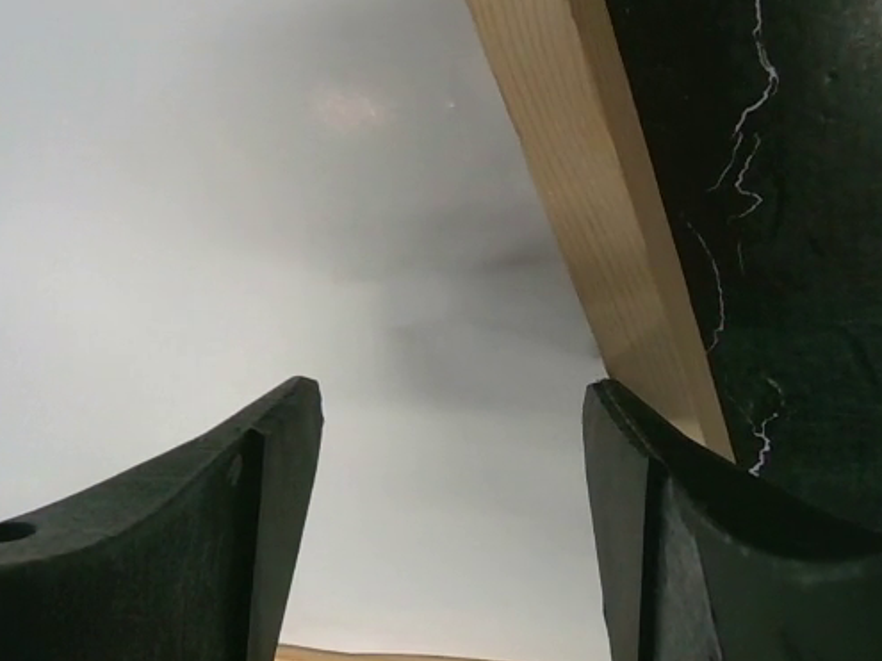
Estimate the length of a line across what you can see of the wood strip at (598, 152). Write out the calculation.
Real size ≈ 1.9 cm
Edge pixels: (535, 177), (641, 137)
Size in the image = √((641 − 535)² + (177 − 137)²) = 113 px
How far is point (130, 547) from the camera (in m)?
0.07
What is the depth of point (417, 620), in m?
0.27
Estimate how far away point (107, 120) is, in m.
0.17
